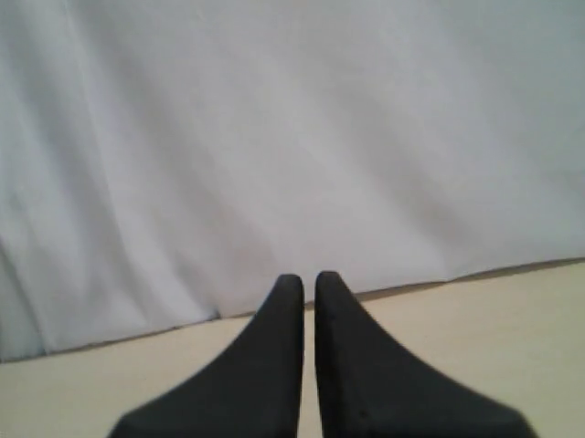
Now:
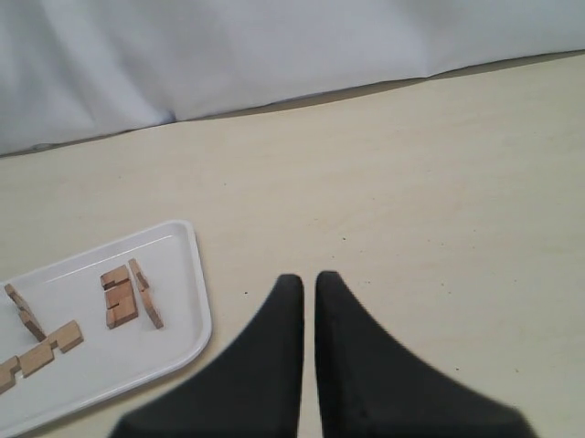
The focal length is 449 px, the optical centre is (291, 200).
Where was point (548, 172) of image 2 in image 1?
[570, 389]
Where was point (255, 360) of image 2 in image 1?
on the gripper
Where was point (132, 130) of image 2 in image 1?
[181, 326]
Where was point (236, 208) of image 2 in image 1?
hidden
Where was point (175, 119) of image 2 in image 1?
[219, 317]
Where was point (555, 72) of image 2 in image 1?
[563, 277]
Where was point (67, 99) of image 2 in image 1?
[126, 302]
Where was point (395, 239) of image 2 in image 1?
out of view
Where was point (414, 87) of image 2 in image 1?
[436, 287]
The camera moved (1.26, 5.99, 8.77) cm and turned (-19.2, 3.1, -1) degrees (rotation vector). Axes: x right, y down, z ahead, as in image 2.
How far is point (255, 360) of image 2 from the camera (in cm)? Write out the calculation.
In image 1: it moves with the camera, so can't triangulate
Estimated depth ≈ 7.4 cm
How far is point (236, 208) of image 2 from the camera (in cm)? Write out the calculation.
In image 1: hidden, so can't triangulate
Estimated depth ≈ 49.9 cm
